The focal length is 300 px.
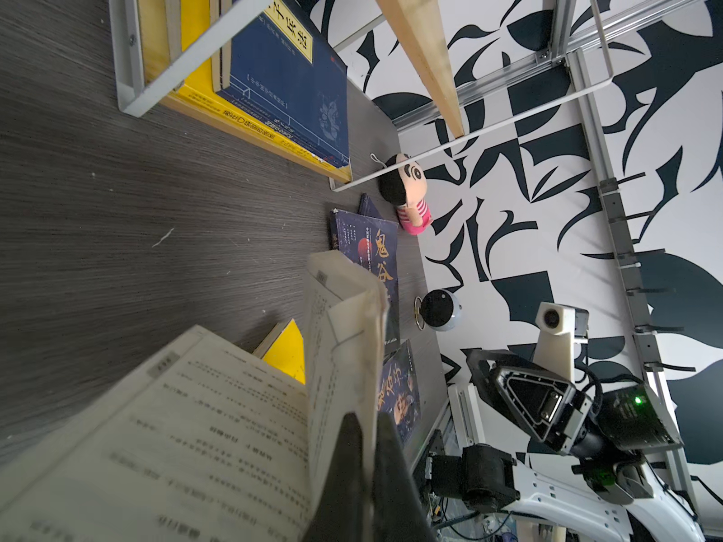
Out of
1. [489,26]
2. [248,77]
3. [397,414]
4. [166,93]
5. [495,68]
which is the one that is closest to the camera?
[166,93]

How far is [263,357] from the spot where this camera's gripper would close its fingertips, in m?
0.205

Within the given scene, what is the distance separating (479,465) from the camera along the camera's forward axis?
0.526m

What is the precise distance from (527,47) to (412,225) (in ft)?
1.566

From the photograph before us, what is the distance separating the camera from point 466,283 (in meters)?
0.842

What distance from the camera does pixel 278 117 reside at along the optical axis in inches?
11.15

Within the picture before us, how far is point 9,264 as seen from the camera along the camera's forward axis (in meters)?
0.166

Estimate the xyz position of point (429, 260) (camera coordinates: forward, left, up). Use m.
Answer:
(0.888, -0.202, 0.031)

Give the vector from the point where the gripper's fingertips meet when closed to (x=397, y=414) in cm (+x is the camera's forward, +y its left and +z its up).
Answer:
(40.9, -6.0, -17.2)

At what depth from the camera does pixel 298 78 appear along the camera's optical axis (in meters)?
0.311

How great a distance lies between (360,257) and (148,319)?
0.296 m

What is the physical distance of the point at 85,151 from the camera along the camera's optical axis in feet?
0.669

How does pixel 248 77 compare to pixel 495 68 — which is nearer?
pixel 248 77

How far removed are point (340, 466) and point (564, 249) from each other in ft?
2.731

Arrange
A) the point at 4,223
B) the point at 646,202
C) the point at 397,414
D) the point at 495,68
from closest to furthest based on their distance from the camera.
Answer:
the point at 4,223 < the point at 397,414 < the point at 646,202 < the point at 495,68

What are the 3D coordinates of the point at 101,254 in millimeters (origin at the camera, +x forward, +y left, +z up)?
(202, 172, 11)

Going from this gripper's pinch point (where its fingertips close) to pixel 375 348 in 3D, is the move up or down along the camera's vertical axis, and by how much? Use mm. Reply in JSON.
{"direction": "up", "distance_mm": 25}

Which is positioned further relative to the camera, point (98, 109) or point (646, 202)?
point (646, 202)

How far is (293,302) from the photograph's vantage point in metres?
0.356

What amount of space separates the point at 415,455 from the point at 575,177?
2.250 ft

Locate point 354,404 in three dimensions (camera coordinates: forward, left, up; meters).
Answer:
(0.089, 0.002, -0.036)

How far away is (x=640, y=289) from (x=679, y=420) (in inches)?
10.72

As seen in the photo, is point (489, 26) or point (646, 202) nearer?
point (489, 26)

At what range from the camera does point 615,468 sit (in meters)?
0.362

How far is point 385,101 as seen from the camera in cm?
78.5

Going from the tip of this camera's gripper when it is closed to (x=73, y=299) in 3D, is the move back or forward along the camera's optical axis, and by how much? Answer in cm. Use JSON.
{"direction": "forward", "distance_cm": 9.0}

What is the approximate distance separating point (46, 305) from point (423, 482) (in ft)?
1.943
